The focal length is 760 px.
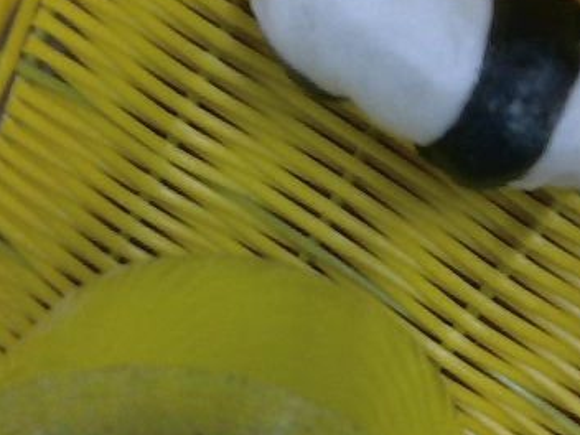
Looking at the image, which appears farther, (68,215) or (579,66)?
(68,215)

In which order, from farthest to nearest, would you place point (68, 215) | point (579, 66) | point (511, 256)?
point (68, 215) > point (511, 256) > point (579, 66)

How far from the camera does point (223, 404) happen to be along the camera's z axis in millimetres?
115

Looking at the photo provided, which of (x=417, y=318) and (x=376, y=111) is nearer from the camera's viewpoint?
(x=376, y=111)

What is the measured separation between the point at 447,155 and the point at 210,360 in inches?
1.90

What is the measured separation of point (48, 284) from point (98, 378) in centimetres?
7.9

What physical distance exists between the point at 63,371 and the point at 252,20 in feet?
0.260

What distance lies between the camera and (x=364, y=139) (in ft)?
0.531

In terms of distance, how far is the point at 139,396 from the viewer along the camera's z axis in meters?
0.116

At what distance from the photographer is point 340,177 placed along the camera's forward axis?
16.7cm

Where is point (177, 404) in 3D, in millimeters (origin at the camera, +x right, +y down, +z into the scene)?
(-16, 27, 115)

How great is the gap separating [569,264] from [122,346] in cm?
9.3

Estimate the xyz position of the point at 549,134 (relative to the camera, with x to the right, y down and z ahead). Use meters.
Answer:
(0.039, -0.012, 0.111)

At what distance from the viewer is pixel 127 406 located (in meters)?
0.116

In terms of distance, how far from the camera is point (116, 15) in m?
0.165

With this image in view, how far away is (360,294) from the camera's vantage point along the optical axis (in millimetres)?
170

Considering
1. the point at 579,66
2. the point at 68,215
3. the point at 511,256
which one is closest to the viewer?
the point at 579,66

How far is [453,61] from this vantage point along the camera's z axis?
0.110m

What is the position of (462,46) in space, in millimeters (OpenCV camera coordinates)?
(26, -25, 110)

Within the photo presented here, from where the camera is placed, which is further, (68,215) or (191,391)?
(68,215)

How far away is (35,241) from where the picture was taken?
0.612ft

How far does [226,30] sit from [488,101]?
71 mm
